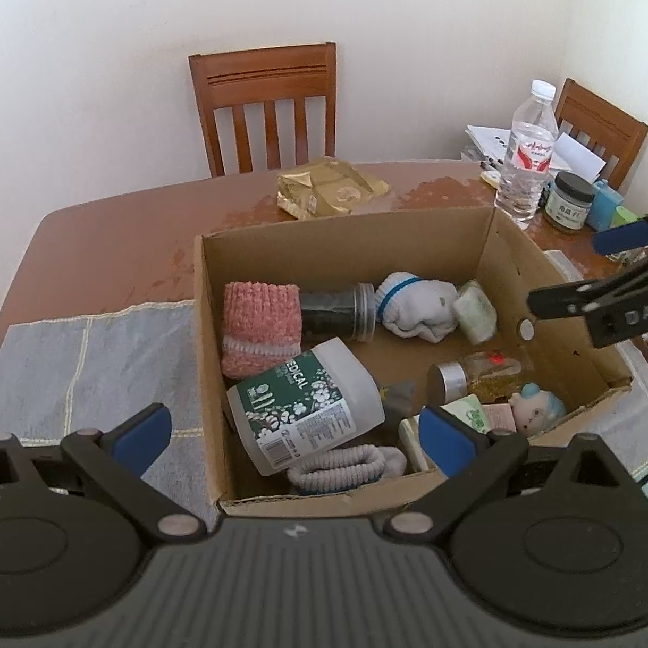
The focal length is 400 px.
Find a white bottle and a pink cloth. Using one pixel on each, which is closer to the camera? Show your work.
White bottle: at (534, 133), depth ≈ 39.4 cm
Pink cloth: at (262, 322), depth ≈ 29.9 cm
Depths: 29.9 < 39.4
Closer: pink cloth
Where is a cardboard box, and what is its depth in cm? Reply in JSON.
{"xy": [454, 245], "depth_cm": 36.9}
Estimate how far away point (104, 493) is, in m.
0.067
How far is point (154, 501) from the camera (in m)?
0.066
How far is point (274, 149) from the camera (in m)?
1.038
